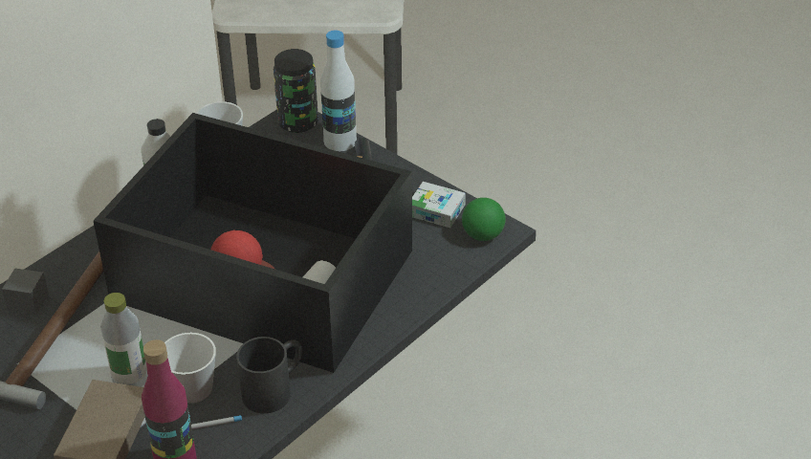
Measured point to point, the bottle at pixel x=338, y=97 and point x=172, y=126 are 0.5 meters apart.
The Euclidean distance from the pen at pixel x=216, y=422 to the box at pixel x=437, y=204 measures 0.6 meters.
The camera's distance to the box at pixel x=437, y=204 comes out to 2.3 meters.
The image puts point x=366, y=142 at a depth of 2.5 meters.
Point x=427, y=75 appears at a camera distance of 3.7 meters.
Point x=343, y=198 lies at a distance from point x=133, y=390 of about 0.5 meters.
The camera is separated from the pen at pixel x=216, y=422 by 2.0 meters.
